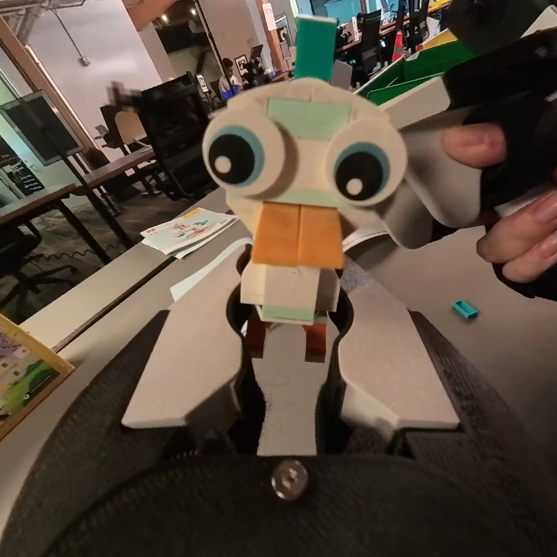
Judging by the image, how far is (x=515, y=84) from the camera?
0.111m

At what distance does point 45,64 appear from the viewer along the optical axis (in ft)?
17.053

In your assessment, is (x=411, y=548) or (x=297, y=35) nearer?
(x=411, y=548)

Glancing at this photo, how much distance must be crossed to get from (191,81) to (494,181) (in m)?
2.233

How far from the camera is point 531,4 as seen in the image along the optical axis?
14.5 cm

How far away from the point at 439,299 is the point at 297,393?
129 mm

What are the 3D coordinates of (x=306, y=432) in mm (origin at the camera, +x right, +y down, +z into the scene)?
(18, 95, 178)

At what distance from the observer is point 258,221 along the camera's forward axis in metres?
0.083

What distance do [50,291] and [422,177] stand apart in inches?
125.36

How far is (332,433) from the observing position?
0.171 metres

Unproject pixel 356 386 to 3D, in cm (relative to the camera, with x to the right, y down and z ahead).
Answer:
(1.9, 2.6, 6.9)

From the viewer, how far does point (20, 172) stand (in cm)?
506.6

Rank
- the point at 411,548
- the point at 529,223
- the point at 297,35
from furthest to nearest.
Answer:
the point at 529,223 > the point at 297,35 > the point at 411,548

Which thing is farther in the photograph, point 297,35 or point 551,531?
point 297,35

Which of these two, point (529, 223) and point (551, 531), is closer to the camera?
point (551, 531)

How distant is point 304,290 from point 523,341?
17.1cm

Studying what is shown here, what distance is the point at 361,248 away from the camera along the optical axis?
12.07 inches

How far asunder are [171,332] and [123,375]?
0.055 ft

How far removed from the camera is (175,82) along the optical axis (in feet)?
6.016

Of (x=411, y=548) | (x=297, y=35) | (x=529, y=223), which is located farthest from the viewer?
(x=529, y=223)

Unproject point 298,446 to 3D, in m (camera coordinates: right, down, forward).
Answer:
(0.013, 0.100, 0.174)

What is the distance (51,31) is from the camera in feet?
17.077

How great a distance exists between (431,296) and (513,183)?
0.412ft
